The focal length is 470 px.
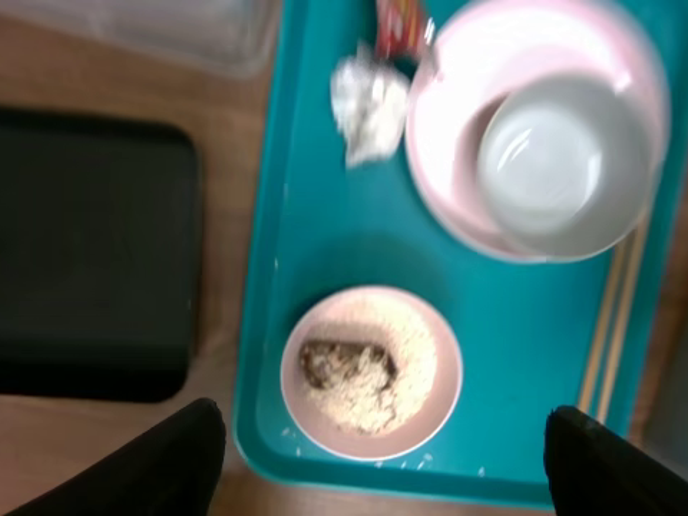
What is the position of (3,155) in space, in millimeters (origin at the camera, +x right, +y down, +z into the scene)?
(-233, -71, 341)

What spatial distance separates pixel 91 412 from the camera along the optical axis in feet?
1.192

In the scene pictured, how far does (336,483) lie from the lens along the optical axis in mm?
355

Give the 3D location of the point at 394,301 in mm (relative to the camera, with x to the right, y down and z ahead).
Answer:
(37, 31, 333)

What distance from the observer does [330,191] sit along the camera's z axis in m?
0.340

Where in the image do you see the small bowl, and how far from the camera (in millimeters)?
[373, 374], 328 millimeters

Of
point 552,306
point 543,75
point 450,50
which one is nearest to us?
point 450,50

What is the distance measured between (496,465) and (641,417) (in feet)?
0.417

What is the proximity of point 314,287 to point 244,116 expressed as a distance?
0.431ft

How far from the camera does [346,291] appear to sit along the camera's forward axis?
331 millimetres

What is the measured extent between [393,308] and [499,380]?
0.106m

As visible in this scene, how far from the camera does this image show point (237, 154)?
0.340 meters

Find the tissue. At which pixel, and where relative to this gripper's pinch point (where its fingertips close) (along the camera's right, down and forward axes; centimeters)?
(369,103), offset (0.8, -13.2, 20.0)

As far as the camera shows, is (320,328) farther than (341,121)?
Yes

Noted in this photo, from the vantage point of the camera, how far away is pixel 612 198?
31.4 cm

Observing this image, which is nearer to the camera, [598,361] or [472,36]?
[472,36]

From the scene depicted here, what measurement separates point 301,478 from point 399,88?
289mm

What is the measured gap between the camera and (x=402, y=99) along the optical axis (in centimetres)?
29.6

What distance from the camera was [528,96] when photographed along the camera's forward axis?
1.059 ft
